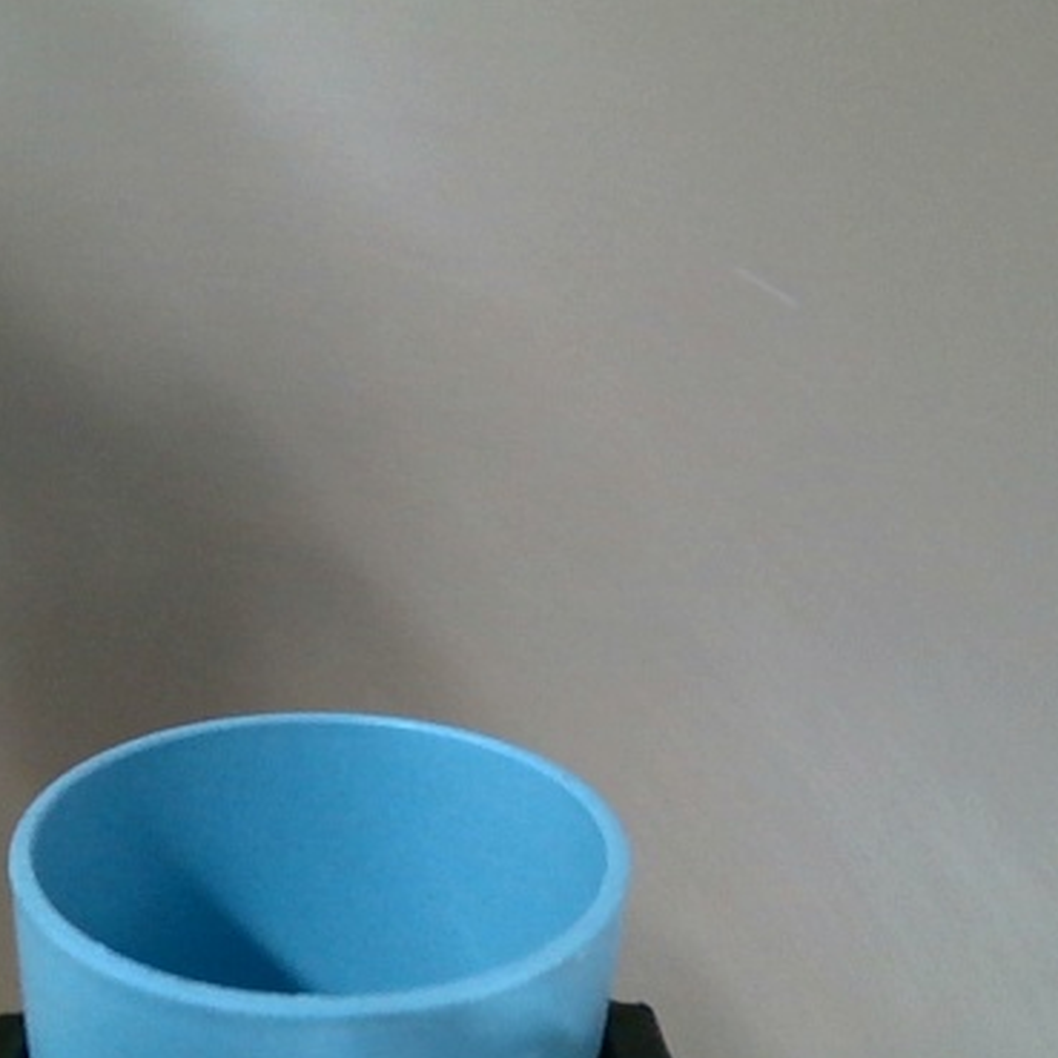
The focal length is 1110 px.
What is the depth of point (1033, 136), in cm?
29.0
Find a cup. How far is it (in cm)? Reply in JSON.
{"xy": [316, 936], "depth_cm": 17.7}
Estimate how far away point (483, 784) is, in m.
0.163
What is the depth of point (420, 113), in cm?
31.4
